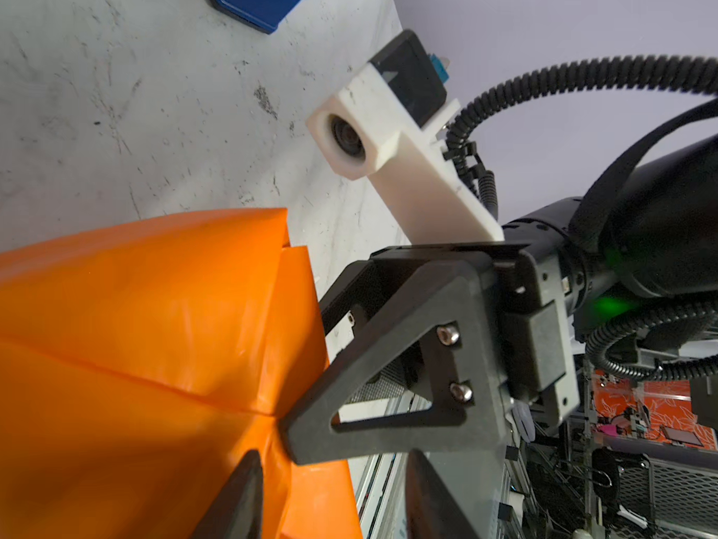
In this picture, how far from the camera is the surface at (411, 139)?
Roughly 5.0 in.

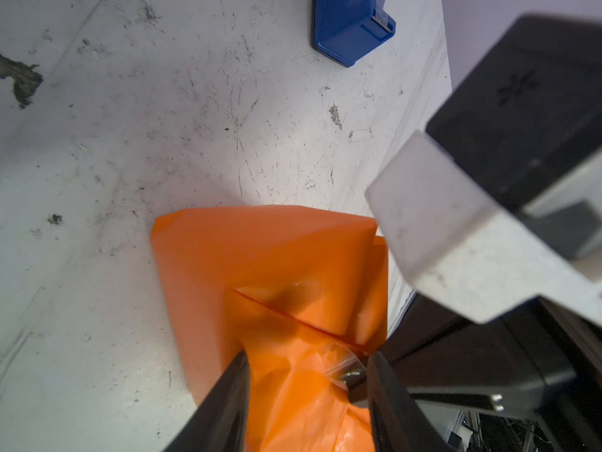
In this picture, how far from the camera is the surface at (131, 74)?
Roughly 6.7 in.

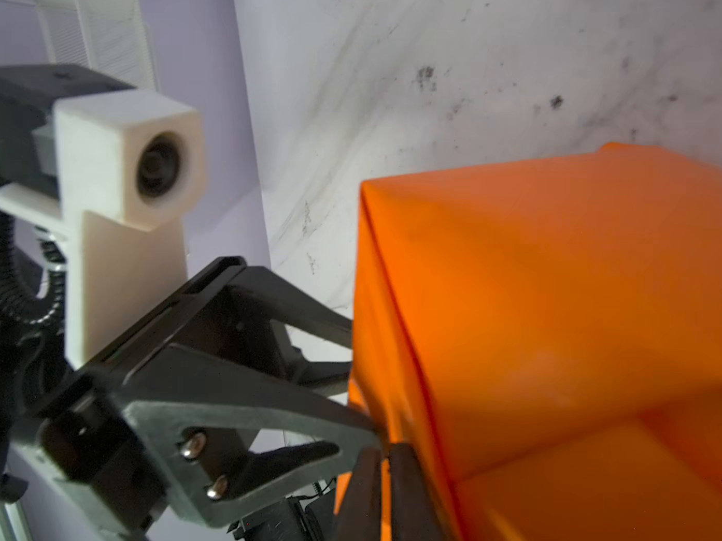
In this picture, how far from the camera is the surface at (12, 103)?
Roughly 3.6 in.

